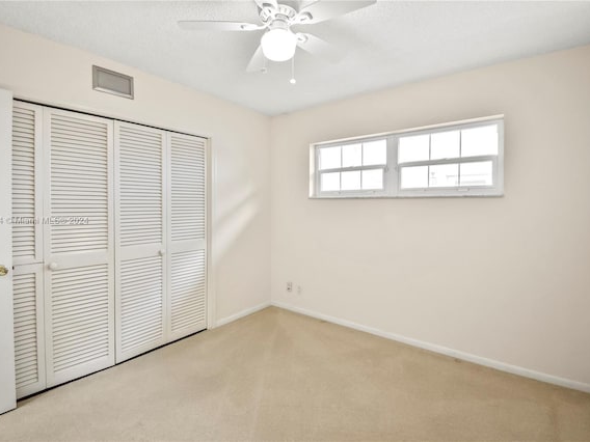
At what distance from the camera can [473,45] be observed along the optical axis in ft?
7.17

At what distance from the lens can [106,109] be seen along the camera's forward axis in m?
2.35

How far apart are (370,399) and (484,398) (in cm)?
78

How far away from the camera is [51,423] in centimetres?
179

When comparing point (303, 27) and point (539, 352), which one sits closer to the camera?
point (303, 27)

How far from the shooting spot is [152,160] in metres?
2.68

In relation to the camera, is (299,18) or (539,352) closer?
(299,18)

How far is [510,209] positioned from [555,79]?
0.97m

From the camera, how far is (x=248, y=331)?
3.17 metres

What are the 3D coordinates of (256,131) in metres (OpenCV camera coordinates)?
(-0.48, -1.09, 3.70)

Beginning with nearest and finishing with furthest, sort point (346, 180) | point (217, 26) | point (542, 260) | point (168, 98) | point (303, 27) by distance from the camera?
point (217, 26), point (303, 27), point (542, 260), point (168, 98), point (346, 180)

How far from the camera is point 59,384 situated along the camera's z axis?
2159 mm

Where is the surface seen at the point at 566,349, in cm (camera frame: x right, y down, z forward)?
(196, 93, 226)

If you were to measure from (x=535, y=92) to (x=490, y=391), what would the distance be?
221 cm

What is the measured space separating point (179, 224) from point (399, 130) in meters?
2.30

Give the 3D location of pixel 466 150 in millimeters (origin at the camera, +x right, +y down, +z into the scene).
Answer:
(1477, -603, 2672)

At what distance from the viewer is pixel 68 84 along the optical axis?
7.05ft

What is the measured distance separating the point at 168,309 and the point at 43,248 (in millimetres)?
1150

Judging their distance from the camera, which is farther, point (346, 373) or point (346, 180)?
point (346, 180)

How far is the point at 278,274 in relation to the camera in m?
3.92

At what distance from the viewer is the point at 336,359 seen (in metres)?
2.63

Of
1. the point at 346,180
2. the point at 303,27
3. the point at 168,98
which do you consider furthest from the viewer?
the point at 346,180

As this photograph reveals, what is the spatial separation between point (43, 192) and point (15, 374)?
3.91 feet
